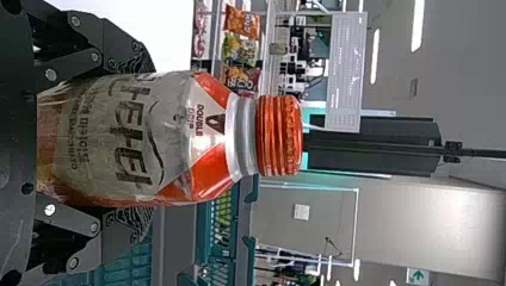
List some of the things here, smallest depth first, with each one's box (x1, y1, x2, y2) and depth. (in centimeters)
- white perforated panel: [326, 12, 368, 132], 146.2 cm
- orange snack bag: [224, 5, 260, 39], 151.4 cm
- ceiling light: [412, 0, 425, 52], 394.5 cm

